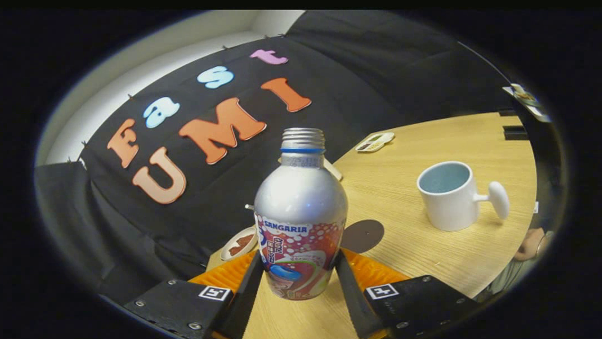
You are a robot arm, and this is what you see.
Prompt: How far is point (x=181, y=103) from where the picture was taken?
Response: The camera is separated from point (x=181, y=103) by 25.1 in.

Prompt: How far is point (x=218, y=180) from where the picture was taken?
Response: The camera is separated from point (x=218, y=180) by 27.7 in.

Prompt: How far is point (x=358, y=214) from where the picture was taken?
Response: The camera is separated from point (x=358, y=214) by 12.2 in.

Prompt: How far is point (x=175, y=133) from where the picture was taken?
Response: The camera is separated from point (x=175, y=133) by 25.3 in.

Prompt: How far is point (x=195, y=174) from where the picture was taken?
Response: The camera is separated from point (x=195, y=174) by 26.6 in.

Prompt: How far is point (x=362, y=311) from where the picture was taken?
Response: The camera is separated from point (x=362, y=311) by 2.1 in.

